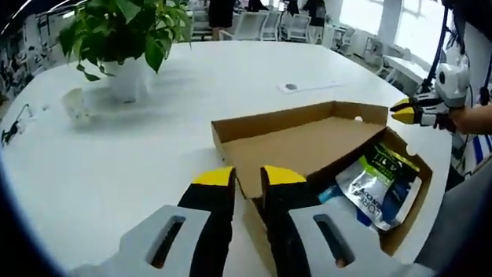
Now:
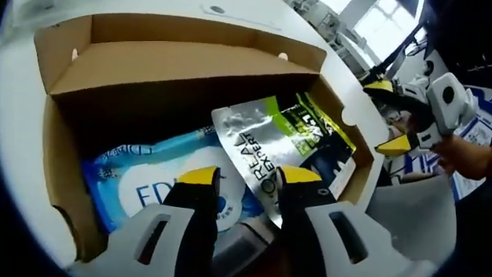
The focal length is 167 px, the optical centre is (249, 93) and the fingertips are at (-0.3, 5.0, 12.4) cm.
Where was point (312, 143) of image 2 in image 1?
[391, 176]
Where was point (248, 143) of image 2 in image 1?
[357, 188]
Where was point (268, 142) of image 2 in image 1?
[366, 184]
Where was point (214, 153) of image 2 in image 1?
[340, 200]
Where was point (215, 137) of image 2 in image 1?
[339, 190]
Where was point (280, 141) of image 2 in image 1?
[372, 181]
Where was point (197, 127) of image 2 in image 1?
[327, 187]
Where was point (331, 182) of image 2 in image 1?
[405, 197]
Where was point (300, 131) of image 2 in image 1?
[382, 171]
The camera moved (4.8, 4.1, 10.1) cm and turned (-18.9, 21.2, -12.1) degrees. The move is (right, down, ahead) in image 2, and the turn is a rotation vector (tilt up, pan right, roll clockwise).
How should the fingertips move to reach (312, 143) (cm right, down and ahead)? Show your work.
Same point in image 1: (391, 176)
Lens distortion: too large to triangulate
Depth ≈ 16.3 cm
Right of the camera ≈ 6.7 cm
Down from the camera ≈ 5.3 cm
Offset = (right, down, depth) − fingertips = (6.7, 5.3, 16.3) − (-0.3, 5.0, 12.4) = (7.0, 0.3, 3.9) cm
If I closed now, would that point be between the fingertips? no
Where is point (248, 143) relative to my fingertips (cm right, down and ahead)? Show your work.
Same point in image 1: (357, 188)
Lens distortion: too large to triangulate
Depth ≈ 13.4 cm
Right of the camera = (x − centre x) × depth / focal length = (248 − 249) × 13.4 / 167 = -0.1 cm
Down from the camera = (y − centre y) × depth / focal length = (143 − 93) × 13.4 / 167 = 4.0 cm
Offset = (right, down, depth) − fingertips = (-0.1, 4.0, 13.4) − (-0.3, 5.0, 12.4) = (0.2, -1.0, 1.0) cm
If I closed now, would that point be between the fingertips? maybe
